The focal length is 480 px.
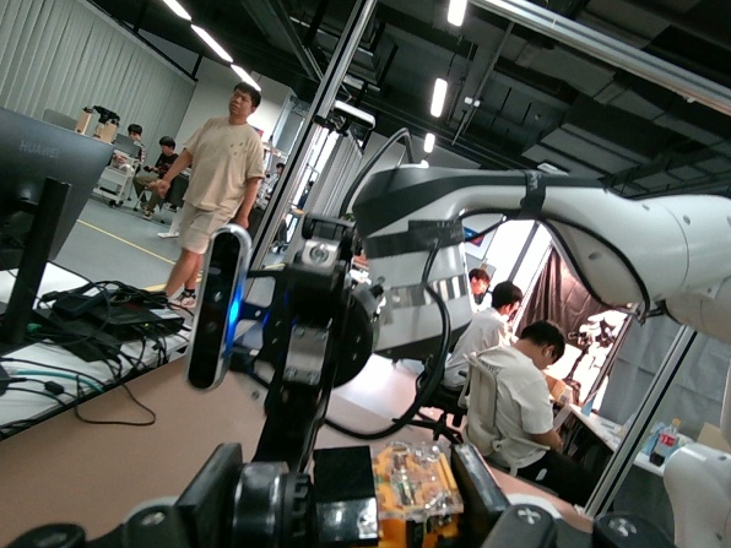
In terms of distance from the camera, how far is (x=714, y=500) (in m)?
0.67

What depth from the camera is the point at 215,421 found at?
98.9 cm

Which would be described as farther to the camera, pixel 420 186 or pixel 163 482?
pixel 163 482

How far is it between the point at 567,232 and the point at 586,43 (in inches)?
44.18

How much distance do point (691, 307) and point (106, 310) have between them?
1.14 meters

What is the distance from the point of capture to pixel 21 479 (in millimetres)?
634

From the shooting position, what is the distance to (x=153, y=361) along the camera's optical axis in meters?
1.11

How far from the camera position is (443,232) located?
0.33m

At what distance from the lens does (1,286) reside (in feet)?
3.72

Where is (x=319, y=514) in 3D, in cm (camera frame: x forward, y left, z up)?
(12.6, 1.2, -6.5)

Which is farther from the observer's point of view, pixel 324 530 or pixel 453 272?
pixel 453 272

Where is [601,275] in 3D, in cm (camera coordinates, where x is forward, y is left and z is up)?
(38.6, -19.5, -0.1)

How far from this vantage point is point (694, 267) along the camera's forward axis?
38.0cm

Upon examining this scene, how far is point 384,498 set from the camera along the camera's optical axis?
131 mm

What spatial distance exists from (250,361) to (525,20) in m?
1.32

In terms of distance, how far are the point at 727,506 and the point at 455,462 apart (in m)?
0.76

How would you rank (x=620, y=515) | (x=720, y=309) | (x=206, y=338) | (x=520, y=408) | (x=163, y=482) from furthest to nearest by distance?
(x=520, y=408), (x=163, y=482), (x=720, y=309), (x=206, y=338), (x=620, y=515)

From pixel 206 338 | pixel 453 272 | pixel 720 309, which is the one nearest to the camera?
pixel 206 338

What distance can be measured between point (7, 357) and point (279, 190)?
2.581 ft

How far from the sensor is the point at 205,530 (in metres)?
0.12

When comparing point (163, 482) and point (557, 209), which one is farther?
point (163, 482)

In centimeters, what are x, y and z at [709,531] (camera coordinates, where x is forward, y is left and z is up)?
(67.5, -50.7, -38.0)

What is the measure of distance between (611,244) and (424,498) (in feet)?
1.01
